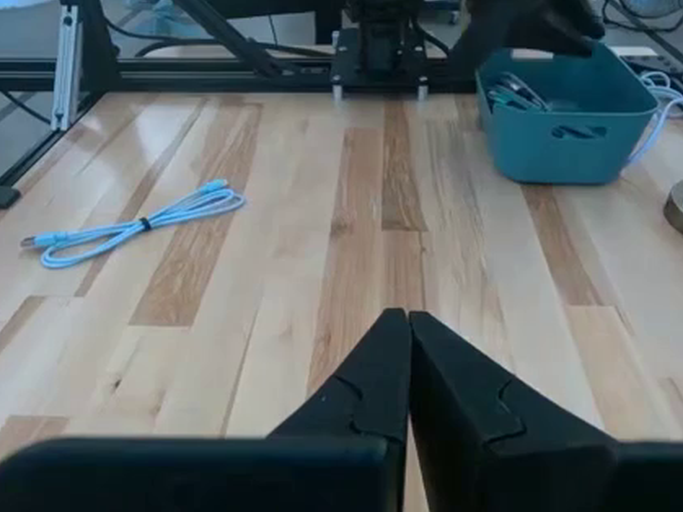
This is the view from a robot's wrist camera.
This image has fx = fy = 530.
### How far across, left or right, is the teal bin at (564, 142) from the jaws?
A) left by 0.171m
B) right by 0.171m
B) right by 0.171m

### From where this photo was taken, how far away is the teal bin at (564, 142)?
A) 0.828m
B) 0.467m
B) 0.467m

